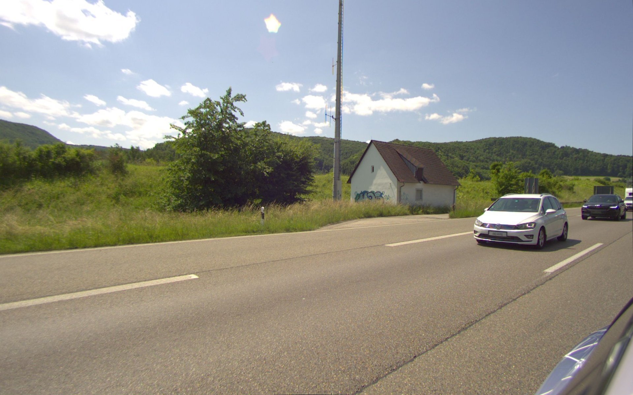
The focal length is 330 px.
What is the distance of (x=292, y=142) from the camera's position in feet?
81.0

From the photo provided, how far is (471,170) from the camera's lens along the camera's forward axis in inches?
2393

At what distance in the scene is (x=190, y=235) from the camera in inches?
455

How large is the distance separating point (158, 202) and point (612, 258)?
837 inches

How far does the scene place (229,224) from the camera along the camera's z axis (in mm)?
13124

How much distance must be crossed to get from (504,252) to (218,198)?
15840 mm

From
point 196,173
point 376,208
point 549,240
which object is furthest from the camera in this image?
point 376,208

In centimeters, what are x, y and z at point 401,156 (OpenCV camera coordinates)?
(937, -380, 3425)

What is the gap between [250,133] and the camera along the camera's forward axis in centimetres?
2402

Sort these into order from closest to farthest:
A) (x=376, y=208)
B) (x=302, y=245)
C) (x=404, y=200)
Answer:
(x=302, y=245), (x=376, y=208), (x=404, y=200)

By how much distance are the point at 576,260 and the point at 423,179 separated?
26.9m

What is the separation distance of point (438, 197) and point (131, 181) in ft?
95.5

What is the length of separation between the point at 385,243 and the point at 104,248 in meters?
8.10

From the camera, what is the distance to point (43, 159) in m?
22.7

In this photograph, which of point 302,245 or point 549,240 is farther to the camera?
point 549,240

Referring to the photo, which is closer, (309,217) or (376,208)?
(309,217)

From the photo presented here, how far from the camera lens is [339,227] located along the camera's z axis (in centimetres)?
1576

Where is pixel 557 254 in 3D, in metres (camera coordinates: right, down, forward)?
(5.92, 1.42, 7.91)

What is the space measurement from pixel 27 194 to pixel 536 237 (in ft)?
86.2

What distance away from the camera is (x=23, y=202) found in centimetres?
1979

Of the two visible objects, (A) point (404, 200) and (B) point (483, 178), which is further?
(B) point (483, 178)

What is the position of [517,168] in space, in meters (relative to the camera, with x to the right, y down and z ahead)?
(28.63, -3.44, 45.79)

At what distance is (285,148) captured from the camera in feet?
78.4
